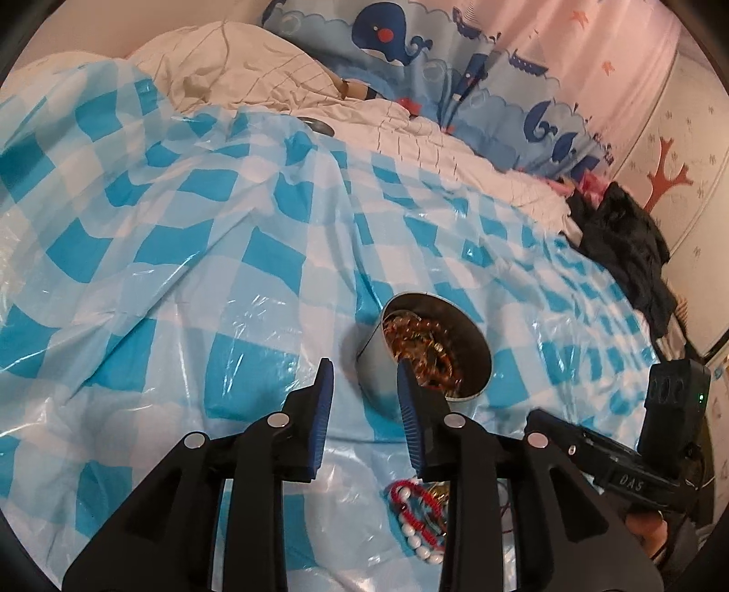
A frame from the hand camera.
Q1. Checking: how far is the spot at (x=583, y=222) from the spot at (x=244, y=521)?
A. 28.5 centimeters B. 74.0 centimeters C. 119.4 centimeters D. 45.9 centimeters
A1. C. 119.4 centimeters

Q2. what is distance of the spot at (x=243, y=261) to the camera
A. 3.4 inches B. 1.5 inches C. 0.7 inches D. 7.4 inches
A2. D. 7.4 inches

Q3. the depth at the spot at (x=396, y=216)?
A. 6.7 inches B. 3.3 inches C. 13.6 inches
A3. C. 13.6 inches

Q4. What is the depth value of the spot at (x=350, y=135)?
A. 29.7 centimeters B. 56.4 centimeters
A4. B. 56.4 centimeters

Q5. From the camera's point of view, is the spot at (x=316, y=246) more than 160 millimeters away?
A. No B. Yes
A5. B. Yes

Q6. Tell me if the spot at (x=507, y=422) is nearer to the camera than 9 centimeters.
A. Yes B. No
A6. B. No

